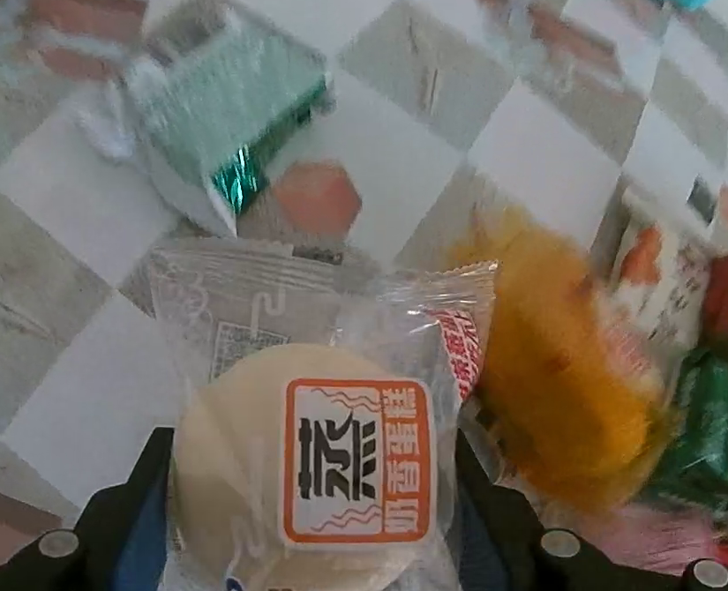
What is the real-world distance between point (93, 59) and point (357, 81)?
0.106 m

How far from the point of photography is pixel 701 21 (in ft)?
1.055

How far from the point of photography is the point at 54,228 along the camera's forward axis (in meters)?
0.159

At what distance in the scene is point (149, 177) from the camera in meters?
0.173

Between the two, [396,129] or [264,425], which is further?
[396,129]

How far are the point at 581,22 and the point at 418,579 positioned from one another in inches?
11.62

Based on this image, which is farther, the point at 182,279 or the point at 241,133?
the point at 241,133

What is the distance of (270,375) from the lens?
99 mm

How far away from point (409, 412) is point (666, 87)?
289 mm

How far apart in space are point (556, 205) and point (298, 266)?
14.1 cm

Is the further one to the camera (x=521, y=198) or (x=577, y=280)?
(x=521, y=198)

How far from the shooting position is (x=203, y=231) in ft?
0.571

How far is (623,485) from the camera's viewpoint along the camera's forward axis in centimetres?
15.4

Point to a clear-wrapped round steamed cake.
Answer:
(314, 480)

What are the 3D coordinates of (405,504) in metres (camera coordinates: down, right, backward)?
(0.035, 0.008, -0.087)

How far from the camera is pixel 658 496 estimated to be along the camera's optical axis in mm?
189

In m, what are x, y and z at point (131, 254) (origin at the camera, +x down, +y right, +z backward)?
(-0.014, -0.075, -0.165)

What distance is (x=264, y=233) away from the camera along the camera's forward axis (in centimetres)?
18.0
